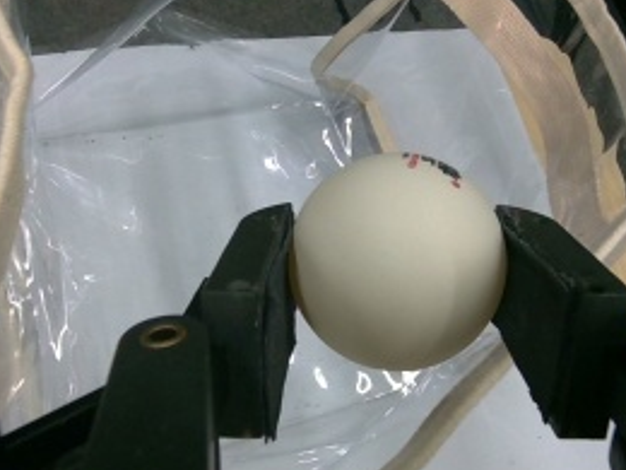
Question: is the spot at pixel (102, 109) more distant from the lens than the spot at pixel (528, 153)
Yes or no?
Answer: No.

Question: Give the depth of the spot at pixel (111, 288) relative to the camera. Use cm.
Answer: 31.3

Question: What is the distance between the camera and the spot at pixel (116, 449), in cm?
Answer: 5.4

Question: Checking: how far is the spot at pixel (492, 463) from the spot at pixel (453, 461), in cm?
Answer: 2.6

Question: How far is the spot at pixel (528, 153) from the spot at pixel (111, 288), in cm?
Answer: 31.6

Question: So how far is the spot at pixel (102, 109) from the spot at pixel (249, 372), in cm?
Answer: 31.3

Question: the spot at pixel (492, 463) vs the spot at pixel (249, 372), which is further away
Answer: spot at pixel (492, 463)

